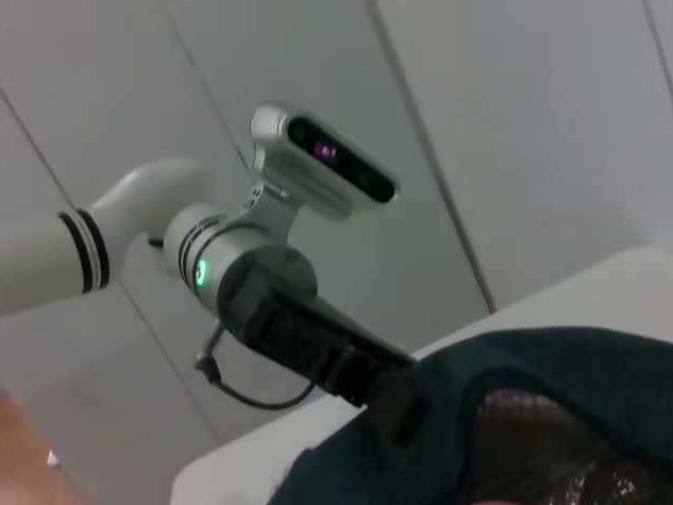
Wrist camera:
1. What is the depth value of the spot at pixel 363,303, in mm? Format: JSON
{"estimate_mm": 1405}
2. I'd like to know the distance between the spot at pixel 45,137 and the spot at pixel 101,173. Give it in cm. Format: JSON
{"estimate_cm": 12.0}
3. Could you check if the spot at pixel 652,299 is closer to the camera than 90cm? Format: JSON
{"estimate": true}
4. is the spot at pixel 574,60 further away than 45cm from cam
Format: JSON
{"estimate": true}
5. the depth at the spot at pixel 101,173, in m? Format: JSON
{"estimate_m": 1.283}
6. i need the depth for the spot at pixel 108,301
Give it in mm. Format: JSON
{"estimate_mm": 1387}
